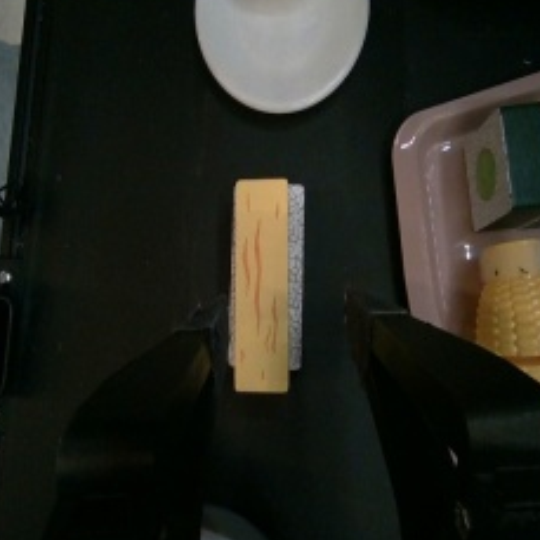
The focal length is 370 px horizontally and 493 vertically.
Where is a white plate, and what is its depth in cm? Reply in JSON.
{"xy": [281, 24], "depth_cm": 22.2}
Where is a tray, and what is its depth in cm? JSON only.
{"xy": [430, 145], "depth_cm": 19.9}
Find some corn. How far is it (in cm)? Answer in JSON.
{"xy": [529, 319], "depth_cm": 15.9}
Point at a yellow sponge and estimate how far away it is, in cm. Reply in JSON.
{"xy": [270, 284], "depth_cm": 18.5}
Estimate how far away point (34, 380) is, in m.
0.219
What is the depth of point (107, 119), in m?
0.234
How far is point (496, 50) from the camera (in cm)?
20.6
